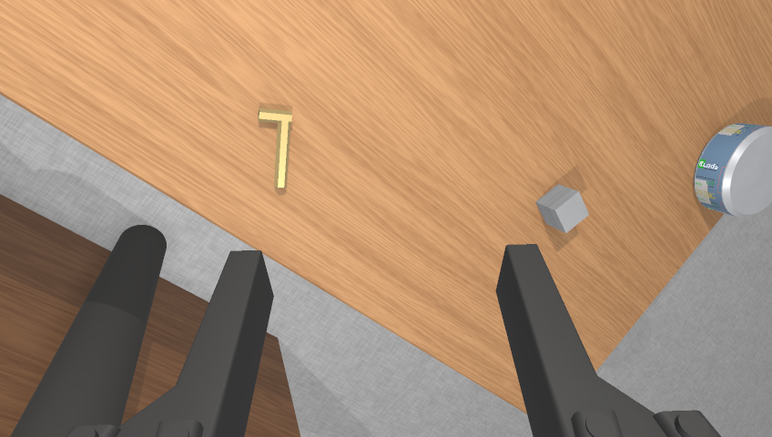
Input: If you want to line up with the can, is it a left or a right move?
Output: For the can, it's right.
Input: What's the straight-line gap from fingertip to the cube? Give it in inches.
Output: It measures 11.3 inches.
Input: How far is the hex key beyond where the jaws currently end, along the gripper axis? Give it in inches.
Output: Close to 7.0 inches.
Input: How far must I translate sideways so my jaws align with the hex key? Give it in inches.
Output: About 2.5 inches left.
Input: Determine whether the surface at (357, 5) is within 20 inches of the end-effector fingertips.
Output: yes
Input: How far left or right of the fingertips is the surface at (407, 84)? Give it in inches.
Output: 0.8 inches right.
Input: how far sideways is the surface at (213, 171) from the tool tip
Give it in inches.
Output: Around 4.2 inches left.
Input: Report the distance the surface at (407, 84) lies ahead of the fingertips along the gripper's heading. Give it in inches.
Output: The surface at (407, 84): 8.8 inches.
